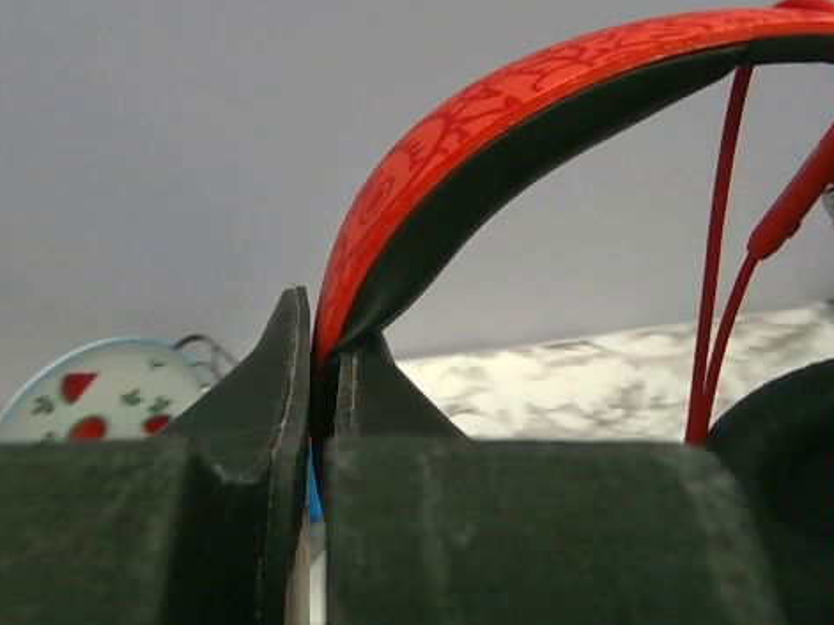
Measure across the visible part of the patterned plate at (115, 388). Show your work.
Actual span ≈ 17.2 cm
Edges: (20, 391), (201, 386)
Span in the image = sqrt((201 - 20)^2 + (391 - 386)^2) = 181 px
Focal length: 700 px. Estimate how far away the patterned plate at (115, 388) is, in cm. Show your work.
Distance from the camera = focal length * actual span / span in the image = 700 * 17.2 / 181 = 66.5 cm
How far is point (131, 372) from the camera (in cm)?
63.6
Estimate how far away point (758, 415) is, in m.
0.180
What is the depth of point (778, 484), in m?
0.168
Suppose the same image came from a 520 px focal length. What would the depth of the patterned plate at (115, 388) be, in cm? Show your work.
Distance from the camera = focal length * actual span / span in the image = 520 * 17.2 / 181 = 49.4 cm
